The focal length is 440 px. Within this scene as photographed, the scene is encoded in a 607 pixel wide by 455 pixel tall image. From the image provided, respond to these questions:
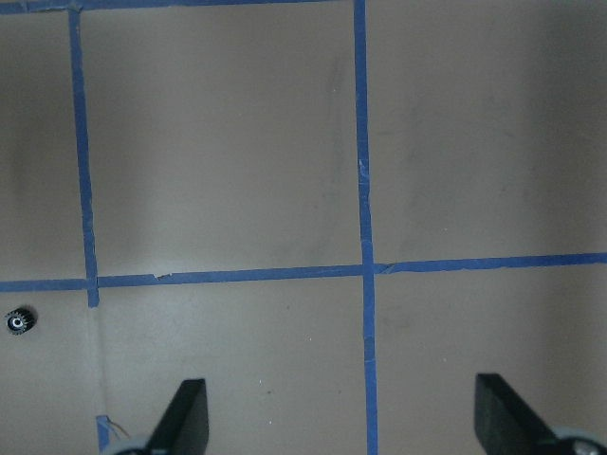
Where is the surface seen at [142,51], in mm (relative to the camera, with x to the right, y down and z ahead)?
(-139, -150, 376)

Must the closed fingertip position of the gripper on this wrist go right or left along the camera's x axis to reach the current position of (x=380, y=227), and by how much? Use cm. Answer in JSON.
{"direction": "right", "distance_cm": 5.5}

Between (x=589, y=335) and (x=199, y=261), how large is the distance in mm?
364

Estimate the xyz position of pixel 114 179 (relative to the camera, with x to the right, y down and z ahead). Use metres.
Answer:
(-0.166, -0.042, 0.384)

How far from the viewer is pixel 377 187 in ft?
1.281

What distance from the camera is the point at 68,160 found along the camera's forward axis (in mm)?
381

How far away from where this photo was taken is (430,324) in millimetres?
402

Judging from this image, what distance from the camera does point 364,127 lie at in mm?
386

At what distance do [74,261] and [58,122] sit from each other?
0.121 metres

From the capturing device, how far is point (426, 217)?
394mm

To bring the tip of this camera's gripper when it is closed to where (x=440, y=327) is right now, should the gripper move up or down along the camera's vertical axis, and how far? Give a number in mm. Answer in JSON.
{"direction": "down", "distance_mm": 34}

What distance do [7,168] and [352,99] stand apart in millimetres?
305

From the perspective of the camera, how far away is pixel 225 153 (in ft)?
1.262

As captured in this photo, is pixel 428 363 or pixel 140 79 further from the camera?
pixel 428 363

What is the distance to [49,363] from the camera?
15.59 inches

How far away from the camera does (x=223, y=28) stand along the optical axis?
0.376m

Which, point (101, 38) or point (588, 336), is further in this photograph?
point (588, 336)

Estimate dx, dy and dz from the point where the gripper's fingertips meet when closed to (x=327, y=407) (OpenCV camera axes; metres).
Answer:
(0.009, 0.108, 0.246)

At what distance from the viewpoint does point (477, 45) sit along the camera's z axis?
0.382 m

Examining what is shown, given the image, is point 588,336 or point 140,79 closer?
point 140,79

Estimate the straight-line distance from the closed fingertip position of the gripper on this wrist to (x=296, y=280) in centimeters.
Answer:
23.6

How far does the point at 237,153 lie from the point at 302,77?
3.38 inches

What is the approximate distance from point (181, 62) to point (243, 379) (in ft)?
0.937

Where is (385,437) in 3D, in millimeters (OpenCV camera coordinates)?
(74, 195, 410)

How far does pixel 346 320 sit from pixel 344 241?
7.3 centimetres
